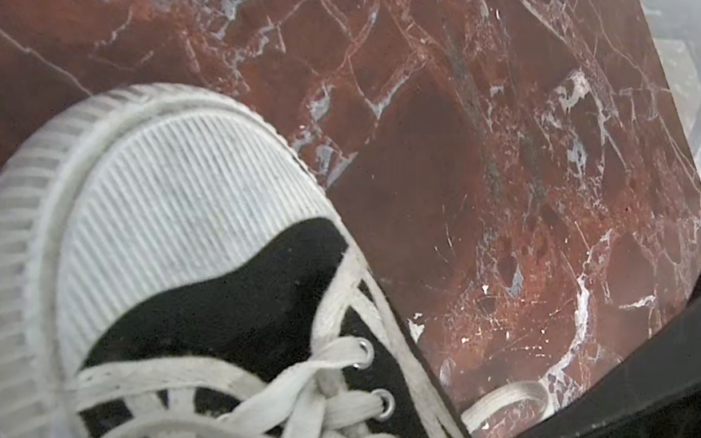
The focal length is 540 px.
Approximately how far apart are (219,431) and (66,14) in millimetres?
124

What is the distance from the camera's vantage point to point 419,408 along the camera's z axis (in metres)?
0.154

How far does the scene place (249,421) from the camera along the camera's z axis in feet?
0.430

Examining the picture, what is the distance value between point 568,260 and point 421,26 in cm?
14.4

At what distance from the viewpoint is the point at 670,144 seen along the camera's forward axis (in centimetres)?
44.5

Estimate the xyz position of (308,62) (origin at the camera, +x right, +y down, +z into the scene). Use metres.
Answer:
(-0.013, -0.055, 0.232)

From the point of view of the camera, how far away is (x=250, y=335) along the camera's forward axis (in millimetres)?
148

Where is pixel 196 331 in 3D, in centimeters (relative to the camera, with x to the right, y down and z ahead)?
(-3.5, 2.6, 14.0)

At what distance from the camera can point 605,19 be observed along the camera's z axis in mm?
418

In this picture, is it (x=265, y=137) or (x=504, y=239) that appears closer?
(x=265, y=137)

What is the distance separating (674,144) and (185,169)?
0.455m

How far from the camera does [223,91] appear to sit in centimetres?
20.7

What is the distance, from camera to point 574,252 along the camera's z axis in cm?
30.8

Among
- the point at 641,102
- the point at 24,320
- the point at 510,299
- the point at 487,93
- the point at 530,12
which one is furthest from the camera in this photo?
the point at 641,102

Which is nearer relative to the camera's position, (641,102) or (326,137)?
(326,137)

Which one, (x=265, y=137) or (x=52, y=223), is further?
(x=265, y=137)

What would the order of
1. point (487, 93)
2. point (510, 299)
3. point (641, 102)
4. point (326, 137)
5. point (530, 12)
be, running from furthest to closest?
point (641, 102) → point (530, 12) → point (487, 93) → point (510, 299) → point (326, 137)

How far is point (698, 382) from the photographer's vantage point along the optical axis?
0.102 meters

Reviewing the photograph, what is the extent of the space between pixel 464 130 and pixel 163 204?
172 mm

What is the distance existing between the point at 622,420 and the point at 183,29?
0.584ft

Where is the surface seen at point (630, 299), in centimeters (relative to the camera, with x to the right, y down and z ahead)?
(19.0, 4.9, 33.3)

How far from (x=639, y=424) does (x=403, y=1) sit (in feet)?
0.724

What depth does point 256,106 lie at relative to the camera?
0.697 ft
